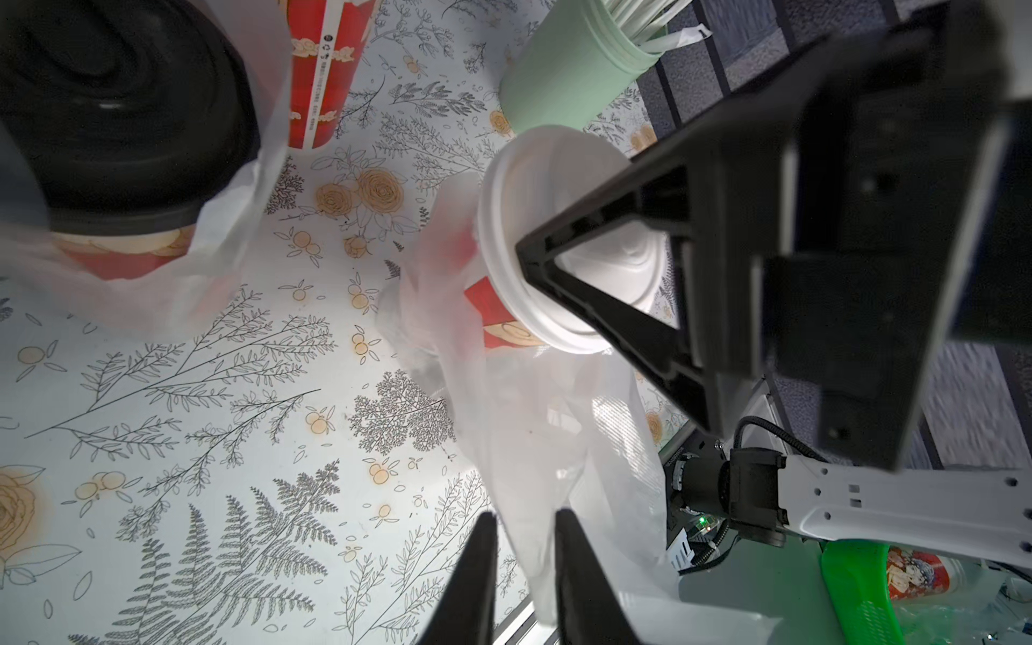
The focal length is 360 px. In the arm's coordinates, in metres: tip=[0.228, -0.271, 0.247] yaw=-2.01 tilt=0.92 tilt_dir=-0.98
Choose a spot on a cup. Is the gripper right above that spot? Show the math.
Cup: pixel (578, 63)
Where the gripper would land: (351, 465)
Error right in the picture ≈ 0.133 m
Error up in the picture ≈ 0.333 m
Picture right, in the arm's axes = (cos(yaw), sin(yaw)) = (cos(-2.01), sin(-2.01)) = (-0.425, -0.905)
Picture up, in the arm's axes = (-sin(yaw), cos(yaw)) = (0.905, -0.425)
Move = error right × picture right + error up × picture up = 0.133 × (-0.425, -0.905) + 0.333 × (0.905, -0.425) = (0.245, -0.262) m
Target = tip + move = (0.228, -0.271) + (0.245, -0.262) = (0.473, -0.533) m
Length of the move = √(0.245² + (-0.262)²) = 0.359 m
Lined up (within 0.02 m)? 0.359 ≥ 0.02, so no
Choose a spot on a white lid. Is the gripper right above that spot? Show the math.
White lid: pixel (557, 162)
Where the gripper would land: (351, 465)
Error right in the picture ≈ 0.015 m
Error up in the picture ≈ 0.112 m
Picture right, in the arm's axes = (cos(yaw), sin(yaw)) = (cos(-2.01), sin(-2.01)) = (-0.425, -0.905)
Picture up, in the arm's axes = (-sin(yaw), cos(yaw)) = (0.905, -0.425)
Move = error right × picture right + error up × picture up = 0.015 × (-0.425, -0.905) + 0.112 × (0.905, -0.425) = (0.095, -0.061) m
Target = tip + move = (0.228, -0.271) + (0.095, -0.061) = (0.323, -0.332) m
Length of the move = √(0.095² + (-0.061)²) = 0.113 m
Lined up (within 0.02 m)? 0.113 ≥ 0.02, so no
